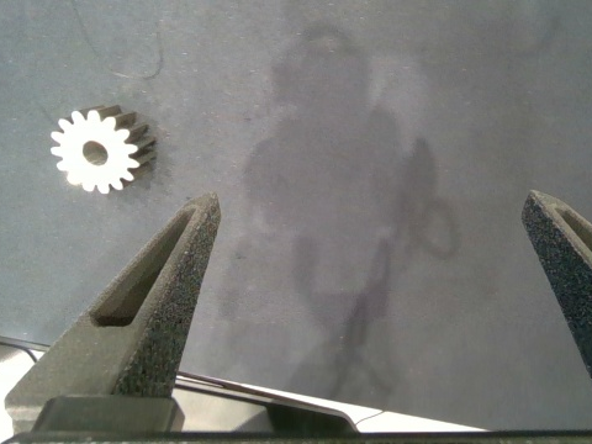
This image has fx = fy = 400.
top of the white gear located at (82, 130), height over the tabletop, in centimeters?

Its top is 3.2 centimeters up.

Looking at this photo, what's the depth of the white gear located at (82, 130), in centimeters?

23.3 centimeters.

